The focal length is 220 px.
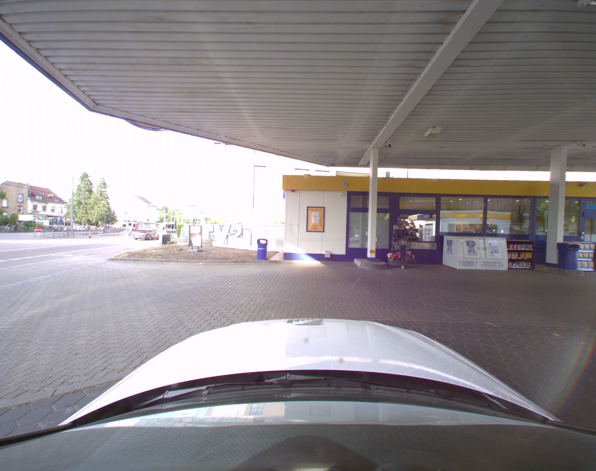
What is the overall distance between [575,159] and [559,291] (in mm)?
7820

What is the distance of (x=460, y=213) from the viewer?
46.2ft

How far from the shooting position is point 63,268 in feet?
29.7

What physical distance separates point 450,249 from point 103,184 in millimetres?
86171

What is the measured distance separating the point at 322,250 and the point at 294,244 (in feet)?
3.89

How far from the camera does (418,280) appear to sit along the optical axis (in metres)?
6.52

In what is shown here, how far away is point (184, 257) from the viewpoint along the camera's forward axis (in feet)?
34.5

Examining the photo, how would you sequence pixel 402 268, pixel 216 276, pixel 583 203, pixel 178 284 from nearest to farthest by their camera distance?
pixel 178 284 → pixel 216 276 → pixel 402 268 → pixel 583 203

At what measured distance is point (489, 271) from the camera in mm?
7971

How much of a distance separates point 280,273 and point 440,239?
6807 millimetres

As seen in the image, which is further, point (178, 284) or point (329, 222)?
point (329, 222)

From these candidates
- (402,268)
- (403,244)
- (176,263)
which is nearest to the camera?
(402,268)

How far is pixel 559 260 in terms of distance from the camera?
796cm

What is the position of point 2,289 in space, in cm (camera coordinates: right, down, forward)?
(-809, 148, 602)

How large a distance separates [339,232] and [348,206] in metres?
1.11

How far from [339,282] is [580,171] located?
1331 cm

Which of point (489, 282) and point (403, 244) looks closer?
point (489, 282)

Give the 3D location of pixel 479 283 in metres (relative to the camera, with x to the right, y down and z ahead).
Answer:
(5.03, 1.38, 6.33)

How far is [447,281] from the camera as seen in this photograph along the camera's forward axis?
645cm

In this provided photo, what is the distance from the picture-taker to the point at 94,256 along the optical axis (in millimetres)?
13537

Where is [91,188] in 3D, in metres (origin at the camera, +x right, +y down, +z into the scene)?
(-61.31, -13.12, 64.81)

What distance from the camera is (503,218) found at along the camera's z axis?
13569 mm

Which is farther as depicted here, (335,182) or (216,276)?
(335,182)
